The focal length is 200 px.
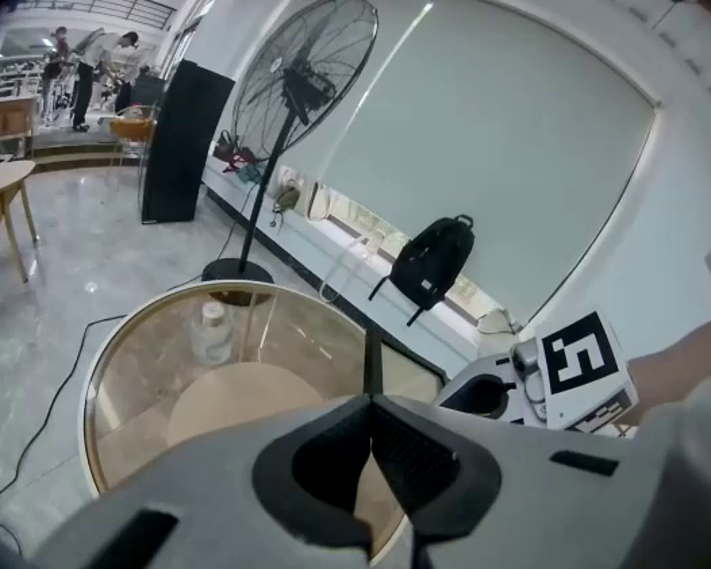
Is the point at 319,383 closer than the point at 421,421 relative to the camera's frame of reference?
No

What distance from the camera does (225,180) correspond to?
1647 millimetres

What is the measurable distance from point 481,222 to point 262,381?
1292mm

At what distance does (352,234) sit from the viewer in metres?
1.514

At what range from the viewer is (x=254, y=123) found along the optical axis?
1562 millimetres

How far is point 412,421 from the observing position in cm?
7.5

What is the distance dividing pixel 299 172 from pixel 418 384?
1.714 m

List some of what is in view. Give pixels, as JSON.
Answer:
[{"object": "standing fan", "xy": [303, 80]}]

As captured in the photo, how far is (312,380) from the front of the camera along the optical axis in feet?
1.945

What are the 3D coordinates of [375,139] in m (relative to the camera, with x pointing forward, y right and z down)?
(1.191, 0.118, -0.957)

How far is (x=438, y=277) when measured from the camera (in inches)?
40.35

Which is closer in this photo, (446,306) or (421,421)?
(421,421)

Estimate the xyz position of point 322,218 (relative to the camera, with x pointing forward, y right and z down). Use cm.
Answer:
(149.0, -25.0, -49.7)

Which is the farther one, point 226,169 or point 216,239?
point 226,169

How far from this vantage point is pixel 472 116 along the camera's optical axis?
90.1cm

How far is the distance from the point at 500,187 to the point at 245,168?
1.868 meters

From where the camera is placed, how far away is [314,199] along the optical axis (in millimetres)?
1317

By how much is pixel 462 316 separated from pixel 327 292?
3.097ft
